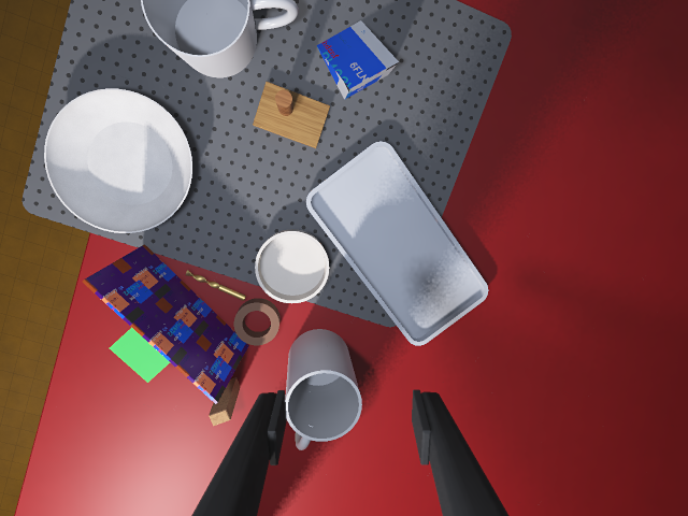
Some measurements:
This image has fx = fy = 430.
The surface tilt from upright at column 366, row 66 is 49°.
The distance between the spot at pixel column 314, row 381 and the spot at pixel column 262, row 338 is 8.7 cm.
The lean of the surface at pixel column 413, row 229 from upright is 90°.
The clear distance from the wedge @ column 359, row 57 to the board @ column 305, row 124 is 1.8 cm.
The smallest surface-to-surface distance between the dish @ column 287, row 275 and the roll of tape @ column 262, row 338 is 1.2 cm.
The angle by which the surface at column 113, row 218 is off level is 44°.
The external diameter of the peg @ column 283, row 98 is 1.6 cm.
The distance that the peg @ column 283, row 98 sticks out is 5.5 cm.
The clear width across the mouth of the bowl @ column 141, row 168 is 13.8 cm.
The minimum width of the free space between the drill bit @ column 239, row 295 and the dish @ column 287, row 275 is 2.5 cm.
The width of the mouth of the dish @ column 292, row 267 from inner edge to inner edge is 7.5 cm.
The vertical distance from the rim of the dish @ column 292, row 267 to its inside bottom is 2.0 cm.
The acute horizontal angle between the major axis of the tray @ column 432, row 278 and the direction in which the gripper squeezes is 54°.
